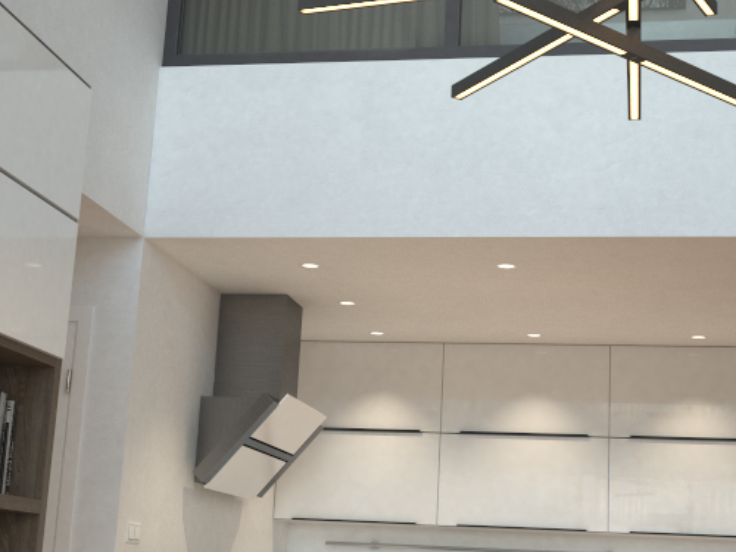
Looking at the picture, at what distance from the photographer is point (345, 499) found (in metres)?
6.74

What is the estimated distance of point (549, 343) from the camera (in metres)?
6.71

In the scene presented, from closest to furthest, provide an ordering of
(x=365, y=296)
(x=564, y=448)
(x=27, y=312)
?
(x=27, y=312)
(x=365, y=296)
(x=564, y=448)

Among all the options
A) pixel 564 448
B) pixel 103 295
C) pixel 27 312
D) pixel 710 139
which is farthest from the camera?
pixel 564 448

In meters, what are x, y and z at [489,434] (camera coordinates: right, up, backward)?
(0.62, -0.82, -6.68)

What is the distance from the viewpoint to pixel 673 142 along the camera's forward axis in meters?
4.71

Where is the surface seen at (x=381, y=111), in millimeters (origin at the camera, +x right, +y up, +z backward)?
(54, 625, -4965)

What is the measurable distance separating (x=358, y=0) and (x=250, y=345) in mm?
3680

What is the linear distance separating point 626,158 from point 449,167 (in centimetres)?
65

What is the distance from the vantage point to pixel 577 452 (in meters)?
6.56

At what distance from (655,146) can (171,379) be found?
7.01 feet

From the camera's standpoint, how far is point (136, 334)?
4.96 m

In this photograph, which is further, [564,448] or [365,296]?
[564,448]

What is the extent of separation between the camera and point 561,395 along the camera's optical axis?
21.8 ft

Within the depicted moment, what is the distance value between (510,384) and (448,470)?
0.54m

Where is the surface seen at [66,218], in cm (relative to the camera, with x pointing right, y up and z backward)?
(-82, 16, -357)

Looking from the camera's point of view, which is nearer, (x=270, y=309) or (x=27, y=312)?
(x=27, y=312)

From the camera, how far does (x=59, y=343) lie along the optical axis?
352 cm

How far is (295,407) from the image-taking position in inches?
226

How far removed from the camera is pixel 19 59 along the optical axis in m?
3.30

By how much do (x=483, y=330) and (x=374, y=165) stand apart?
178 cm

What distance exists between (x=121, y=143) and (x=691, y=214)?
2082 millimetres
